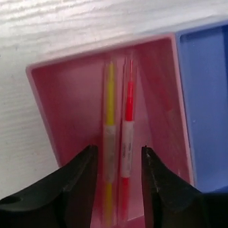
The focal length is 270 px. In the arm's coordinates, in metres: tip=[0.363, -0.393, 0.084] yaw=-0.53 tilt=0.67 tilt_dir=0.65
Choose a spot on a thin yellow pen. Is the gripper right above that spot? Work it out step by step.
Thin yellow pen: pixel (110, 114)
Going straight down, the gripper lands at: (98, 124)
Offset right in the picture ≈ 0.008 m
Offset up in the picture ≈ 0.008 m
Picture right, in the arm's axes = (cos(yaw), sin(yaw)) = (cos(-0.53), sin(-0.53)) = (0.863, -0.506)
Picture up, in the arm's axes = (-sin(yaw), cos(yaw)) = (0.506, 0.863)
Move = offset right × picture right + offset up × picture up = 0.008 × (0.863, -0.506) + 0.008 × (0.506, 0.863) = (0.011, 0.003) m
Target = tip + move = (0.363, -0.393) + (0.011, 0.003) = (0.374, -0.390) m
Distance to move = √(0.011² + 0.003²) = 0.011 m
Lined up (within 0.02 m)? 0.011 < 0.02, so yes
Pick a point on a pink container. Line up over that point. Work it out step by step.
Pink container: pixel (52, 114)
Going straight down, the gripper lands at: (98, 124)
Offset right in the picture ≈ -0.034 m
Offset up in the picture ≈ 0.010 m
Picture right, in the arm's axes = (cos(yaw), sin(yaw)) = (cos(-0.53), sin(-0.53)) = (0.863, -0.506)
Picture up, in the arm's axes = (-sin(yaw), cos(yaw)) = (0.506, 0.863)
Move = offset right × picture right + offset up × picture up = -0.034 × (0.863, -0.506) + 0.010 × (0.506, 0.863) = (-0.024, 0.026) m
Target = tip + move = (0.363, -0.393) + (-0.024, 0.026) = (0.339, -0.367) m
Distance to move = √((-0.024)² + 0.026²) = 0.035 m
Lined up already (within 0.02 m)? 0.035 ≥ 0.02, so no
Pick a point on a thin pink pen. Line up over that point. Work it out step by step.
Thin pink pen: pixel (129, 110)
Going straight down, the gripper lands at: (98, 124)
Offset right in the picture ≈ 0.023 m
Offset up in the picture ≈ 0.011 m
Picture right, in the arm's axes = (cos(yaw), sin(yaw)) = (cos(-0.53), sin(-0.53)) = (0.863, -0.506)
Picture up, in the arm's axes = (-sin(yaw), cos(yaw)) = (0.506, 0.863)
Move = offset right × picture right + offset up × picture up = 0.023 × (0.863, -0.506) + 0.011 × (0.506, 0.863) = (0.025, -0.002) m
Target = tip + move = (0.363, -0.393) + (0.025, -0.002) = (0.388, -0.395) m
Distance to move = √(0.025² + (-0.002)²) = 0.025 m
Lined up already (within 0.02 m)? 0.025 ≥ 0.02, so no
